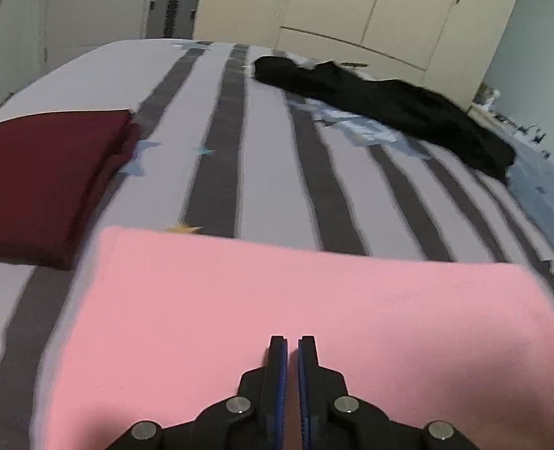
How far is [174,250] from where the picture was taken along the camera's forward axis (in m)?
0.158

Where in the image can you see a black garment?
(391, 108)

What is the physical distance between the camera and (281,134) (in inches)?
14.02

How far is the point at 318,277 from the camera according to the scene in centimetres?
16.2

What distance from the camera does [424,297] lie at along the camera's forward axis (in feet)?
0.538

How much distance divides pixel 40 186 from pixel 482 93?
201.9cm

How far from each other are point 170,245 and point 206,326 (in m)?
0.053

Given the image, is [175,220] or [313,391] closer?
[313,391]

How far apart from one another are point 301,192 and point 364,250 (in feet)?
0.259

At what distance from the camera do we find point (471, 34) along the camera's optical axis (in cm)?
117.8

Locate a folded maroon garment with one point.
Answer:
(14, 177)

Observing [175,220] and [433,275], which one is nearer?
[433,275]

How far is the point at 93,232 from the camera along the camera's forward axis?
0.191 meters

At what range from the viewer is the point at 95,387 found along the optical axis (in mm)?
97

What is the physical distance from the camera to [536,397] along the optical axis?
0.121 meters

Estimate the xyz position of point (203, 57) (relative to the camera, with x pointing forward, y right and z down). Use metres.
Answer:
(0.587, -0.164, -0.376)

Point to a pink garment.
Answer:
(301, 306)

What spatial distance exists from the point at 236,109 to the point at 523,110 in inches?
73.77

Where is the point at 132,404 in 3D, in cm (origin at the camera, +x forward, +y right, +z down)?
(9.6, -6.0, 7.0)

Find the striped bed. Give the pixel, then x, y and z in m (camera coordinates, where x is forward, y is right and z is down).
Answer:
(281, 177), at (0.286, 0.004, -0.045)

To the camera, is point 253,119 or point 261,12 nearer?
point 253,119
